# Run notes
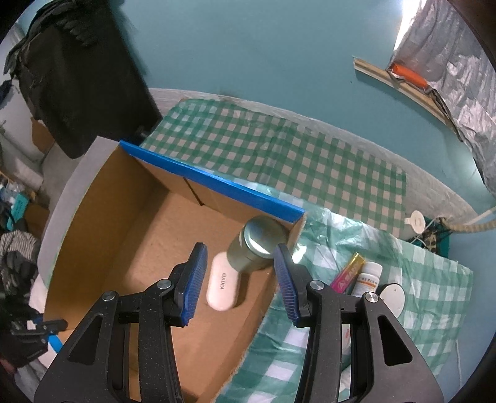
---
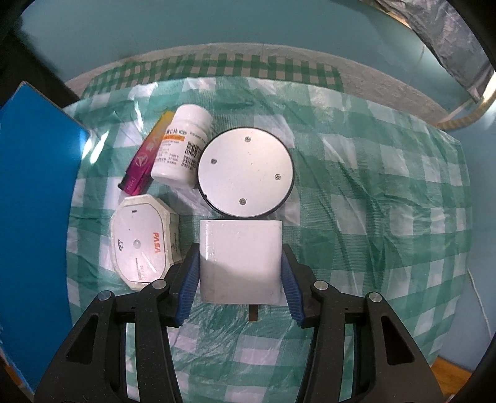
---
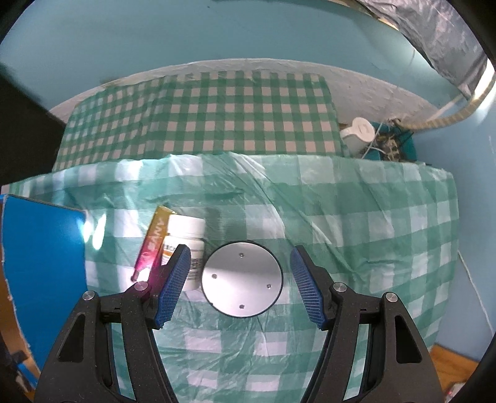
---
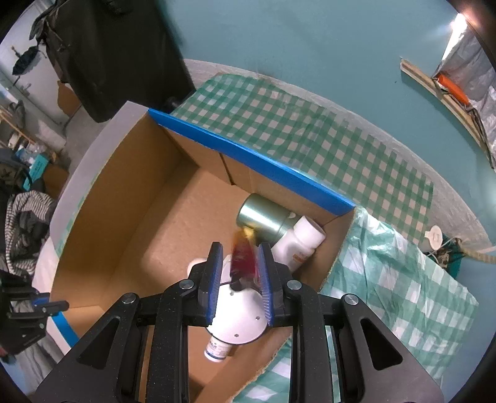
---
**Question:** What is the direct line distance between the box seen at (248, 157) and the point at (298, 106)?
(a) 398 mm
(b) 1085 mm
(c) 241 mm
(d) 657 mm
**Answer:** d

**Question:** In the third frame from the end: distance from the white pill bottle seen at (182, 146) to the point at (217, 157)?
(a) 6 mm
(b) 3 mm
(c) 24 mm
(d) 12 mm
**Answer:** c

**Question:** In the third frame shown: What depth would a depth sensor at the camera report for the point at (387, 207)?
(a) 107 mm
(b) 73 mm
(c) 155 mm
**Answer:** c

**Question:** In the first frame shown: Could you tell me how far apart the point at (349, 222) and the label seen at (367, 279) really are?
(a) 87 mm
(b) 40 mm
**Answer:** a

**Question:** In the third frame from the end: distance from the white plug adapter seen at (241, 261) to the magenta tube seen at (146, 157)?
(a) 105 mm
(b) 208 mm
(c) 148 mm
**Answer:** a

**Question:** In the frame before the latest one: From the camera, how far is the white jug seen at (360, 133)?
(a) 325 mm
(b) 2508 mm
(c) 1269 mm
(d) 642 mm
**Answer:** d

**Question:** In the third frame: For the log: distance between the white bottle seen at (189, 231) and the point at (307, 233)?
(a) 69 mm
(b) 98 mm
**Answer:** b

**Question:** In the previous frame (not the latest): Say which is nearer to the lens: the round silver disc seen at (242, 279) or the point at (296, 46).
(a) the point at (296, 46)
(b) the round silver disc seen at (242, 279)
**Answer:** b

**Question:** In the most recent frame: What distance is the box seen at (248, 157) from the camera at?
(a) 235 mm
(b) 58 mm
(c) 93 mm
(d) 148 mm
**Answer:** d

